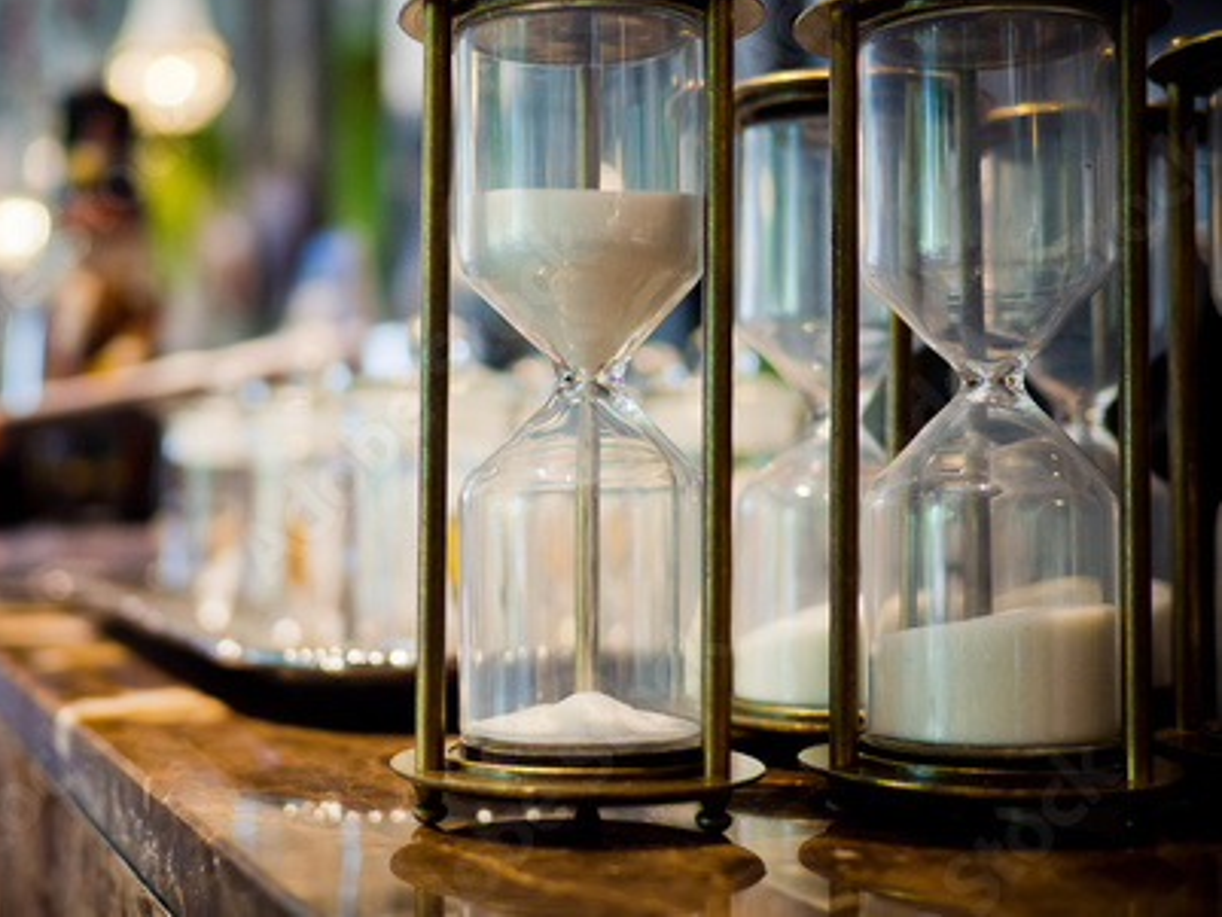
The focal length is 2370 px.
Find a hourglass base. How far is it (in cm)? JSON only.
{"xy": [988, 778], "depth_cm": 58.7}
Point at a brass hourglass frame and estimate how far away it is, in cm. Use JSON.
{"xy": [434, 367], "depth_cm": 60.5}
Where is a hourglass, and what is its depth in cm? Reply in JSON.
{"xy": [589, 458], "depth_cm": 61.0}
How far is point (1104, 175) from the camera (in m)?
0.602
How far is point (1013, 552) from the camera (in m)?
0.598
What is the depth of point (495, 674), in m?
0.615
